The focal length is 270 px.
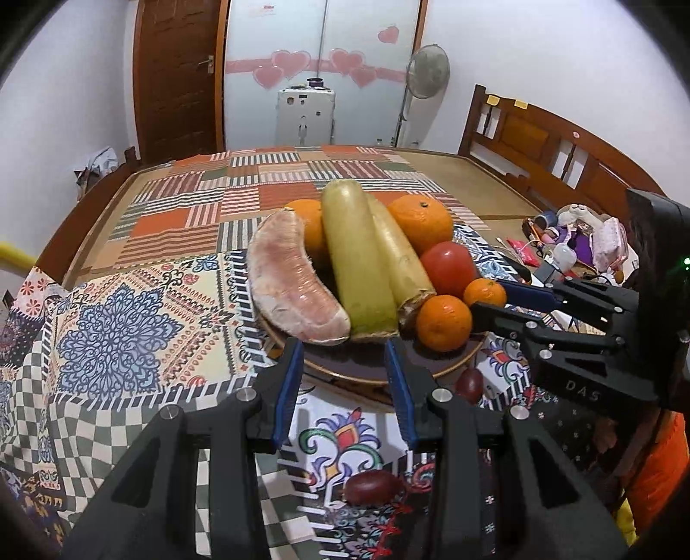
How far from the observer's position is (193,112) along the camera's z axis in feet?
5.873

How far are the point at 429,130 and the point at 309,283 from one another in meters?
2.077

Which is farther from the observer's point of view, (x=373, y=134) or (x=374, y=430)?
(x=373, y=134)

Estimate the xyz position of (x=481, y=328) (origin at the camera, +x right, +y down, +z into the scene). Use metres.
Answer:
(0.089, 0.034, 0.156)

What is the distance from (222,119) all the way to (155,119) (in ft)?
3.169

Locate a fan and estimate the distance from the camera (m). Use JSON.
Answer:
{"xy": [427, 71], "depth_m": 1.262}

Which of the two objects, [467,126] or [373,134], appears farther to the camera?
[373,134]

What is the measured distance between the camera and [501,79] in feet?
3.306

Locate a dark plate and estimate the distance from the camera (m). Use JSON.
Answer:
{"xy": [358, 366], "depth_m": 0.152}

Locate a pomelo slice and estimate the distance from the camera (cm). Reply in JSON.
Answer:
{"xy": [289, 293], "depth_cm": 15.9}

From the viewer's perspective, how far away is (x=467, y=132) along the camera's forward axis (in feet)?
4.514

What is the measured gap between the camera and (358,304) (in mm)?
151

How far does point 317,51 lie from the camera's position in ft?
4.585

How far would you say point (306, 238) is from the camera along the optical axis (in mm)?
188

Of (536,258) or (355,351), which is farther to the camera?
(536,258)

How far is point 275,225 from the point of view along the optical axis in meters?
0.179

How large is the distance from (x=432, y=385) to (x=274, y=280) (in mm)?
117

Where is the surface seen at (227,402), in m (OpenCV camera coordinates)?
(-0.038, 0.040, 0.072)

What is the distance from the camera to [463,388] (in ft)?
0.487

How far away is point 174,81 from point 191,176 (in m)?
1.821
